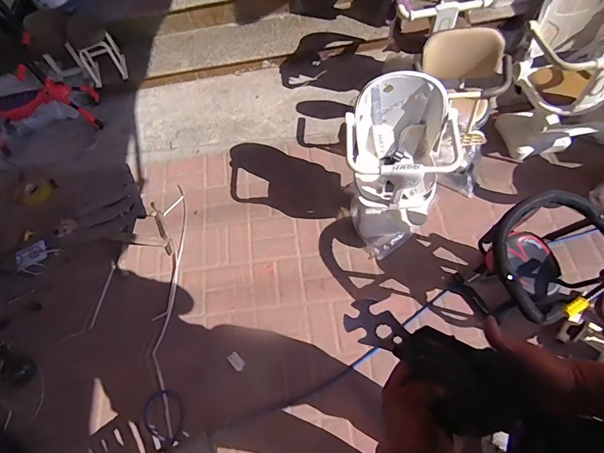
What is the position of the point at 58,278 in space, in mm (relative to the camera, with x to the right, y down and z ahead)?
(-1036, 220, 1528)

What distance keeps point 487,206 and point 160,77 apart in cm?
169.4

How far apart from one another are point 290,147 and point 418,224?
2.269 ft

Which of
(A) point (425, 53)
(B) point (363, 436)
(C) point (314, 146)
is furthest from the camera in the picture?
(C) point (314, 146)

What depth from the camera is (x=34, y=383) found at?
1381 millimetres

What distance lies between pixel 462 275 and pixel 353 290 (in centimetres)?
40.7

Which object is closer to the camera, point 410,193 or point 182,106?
point 410,193

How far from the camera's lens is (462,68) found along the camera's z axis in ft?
4.769

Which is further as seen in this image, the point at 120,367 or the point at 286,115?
the point at 286,115

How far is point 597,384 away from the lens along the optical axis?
458mm

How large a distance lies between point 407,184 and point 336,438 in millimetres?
877

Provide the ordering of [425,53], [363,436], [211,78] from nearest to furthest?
[363,436] → [425,53] → [211,78]

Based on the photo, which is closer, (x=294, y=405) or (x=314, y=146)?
(x=294, y=405)

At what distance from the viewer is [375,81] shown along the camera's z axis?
118.9cm

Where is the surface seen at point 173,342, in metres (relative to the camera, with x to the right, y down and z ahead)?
(-0.499, 0.447, 1.422)

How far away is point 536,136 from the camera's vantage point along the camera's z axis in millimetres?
1564

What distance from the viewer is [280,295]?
1501 millimetres

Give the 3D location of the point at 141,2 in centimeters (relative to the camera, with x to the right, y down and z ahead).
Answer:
(-90.1, -125.0, 204.1)

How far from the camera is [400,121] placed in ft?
4.261

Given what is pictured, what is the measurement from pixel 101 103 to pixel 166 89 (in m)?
0.359

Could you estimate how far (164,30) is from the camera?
1946 millimetres

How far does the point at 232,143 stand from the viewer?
181.8 centimetres

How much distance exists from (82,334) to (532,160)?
1.961 metres
